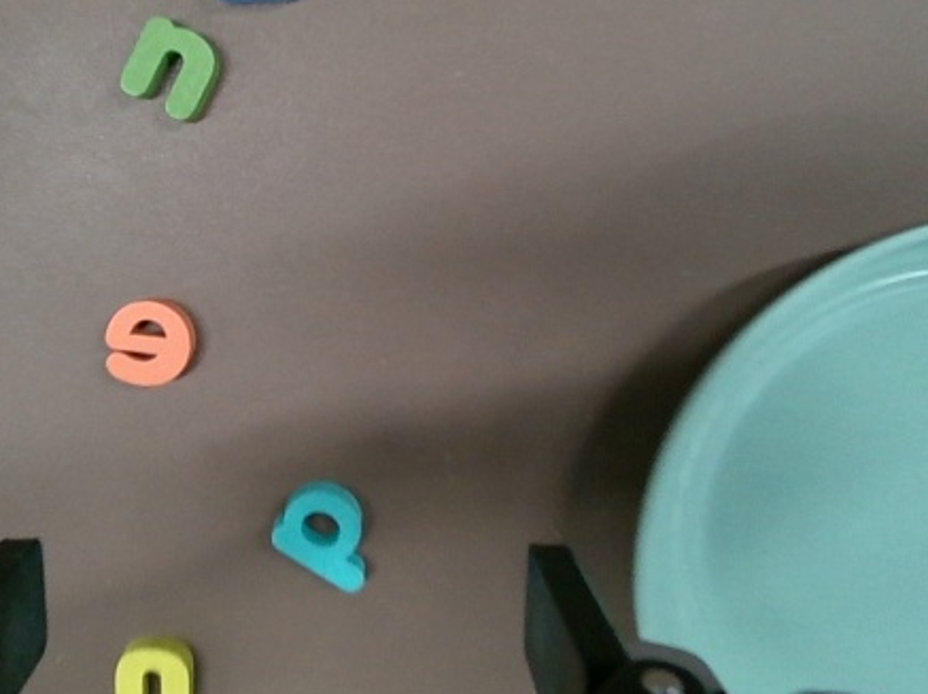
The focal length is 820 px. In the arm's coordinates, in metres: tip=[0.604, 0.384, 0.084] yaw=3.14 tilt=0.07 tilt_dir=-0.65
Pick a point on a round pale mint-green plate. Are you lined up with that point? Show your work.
Round pale mint-green plate: at (831, 548)
Going straight down, the gripper lands at: (324, 438)
Gap right in the image ≈ 0.152 m
Gap up in the image ≈ -0.034 m
Image right, in the arm's axes = (cos(yaw), sin(yaw)) = (cos(3.14), sin(3.14)) = (-1.000, 0.002)
Image up, in the arm's axes = (-sin(yaw), cos(yaw)) = (-0.002, -1.000)
Move = gap right * image right + gap up * image up = 0.152 * (-1.000, 0.002) + (-0.034) * (-0.002, -1.000) = (-0.152, 0.034) m
Goal = tip + move = (0.604, 0.384) + (-0.152, 0.034) = (0.452, 0.418) m
Distance to move = sqrt((-0.152)^2 + 0.034^2) = 0.156 m
Lined up (within 0.02 m)? 0.156 >= 0.02, so no
